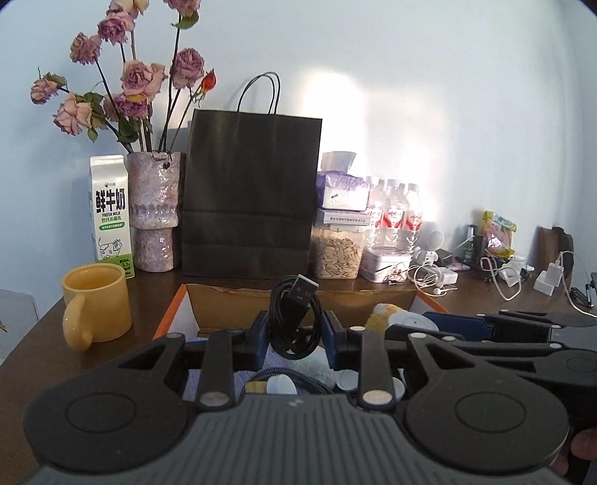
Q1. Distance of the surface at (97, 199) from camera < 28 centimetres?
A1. no

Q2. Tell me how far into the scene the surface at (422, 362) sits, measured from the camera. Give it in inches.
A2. Somewhere near 2.9 inches.

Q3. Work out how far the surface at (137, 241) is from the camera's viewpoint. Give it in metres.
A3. 0.498 metres.

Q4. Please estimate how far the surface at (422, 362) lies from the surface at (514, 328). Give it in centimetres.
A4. The distance is about 12.9 centimetres.

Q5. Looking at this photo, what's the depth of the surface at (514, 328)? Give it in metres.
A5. Around 0.139 metres.

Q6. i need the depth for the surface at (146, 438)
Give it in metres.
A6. Estimated at 0.041 metres.

